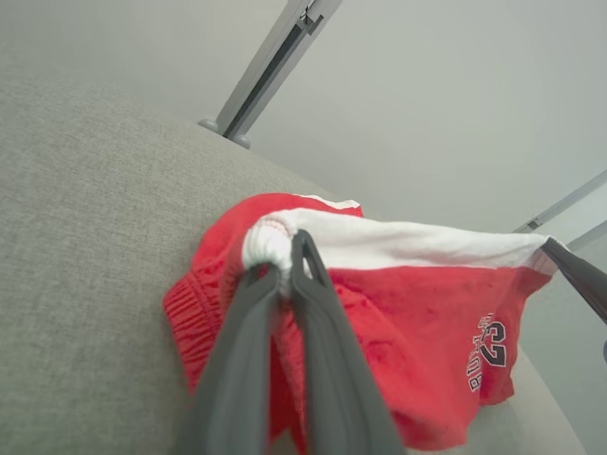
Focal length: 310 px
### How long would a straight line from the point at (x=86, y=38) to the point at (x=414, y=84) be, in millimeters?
589 mm

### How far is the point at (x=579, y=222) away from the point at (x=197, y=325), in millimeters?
1278 mm

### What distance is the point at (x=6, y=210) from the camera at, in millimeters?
129 mm

